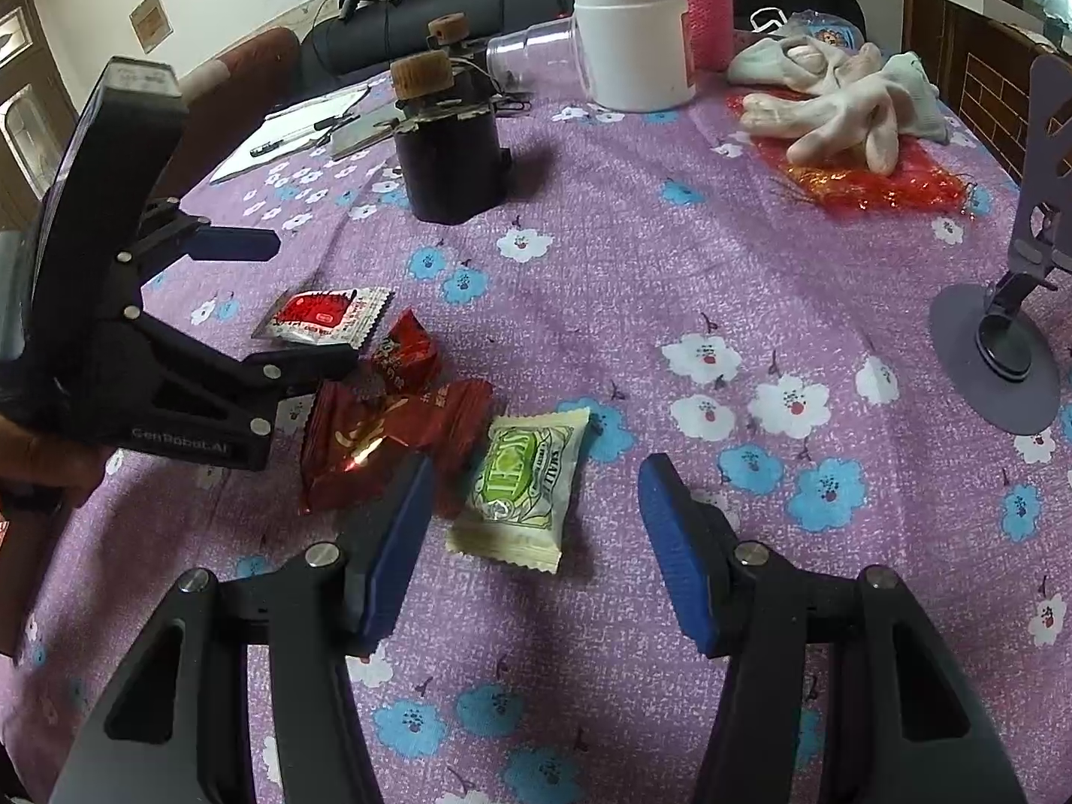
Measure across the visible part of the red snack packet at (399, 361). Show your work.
Actual size ~ 2.4 cm
Opposite edges: (381, 374), (431, 339)
Size in the image = sqrt((431 - 381)**2 + (374 - 339)**2) = 61 px
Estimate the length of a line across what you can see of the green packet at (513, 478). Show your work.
Actual size ~ 2.7 cm
Opposite edges: (478, 471), (571, 491)
Size in the image = sqrt((571 - 478)**2 + (491 - 471)**2) = 95 px
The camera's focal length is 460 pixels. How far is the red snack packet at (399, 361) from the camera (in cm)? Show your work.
Distance = focal length * actual size / size in the image = 460 * 2.4 / 61 = 18.1 cm
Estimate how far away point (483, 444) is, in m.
0.15
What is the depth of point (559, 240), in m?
0.22
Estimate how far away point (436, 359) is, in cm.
17.6
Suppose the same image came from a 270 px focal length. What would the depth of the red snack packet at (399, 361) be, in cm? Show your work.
Distance = focal length * actual size / size in the image = 270 * 2.4 / 61 = 10.6 cm
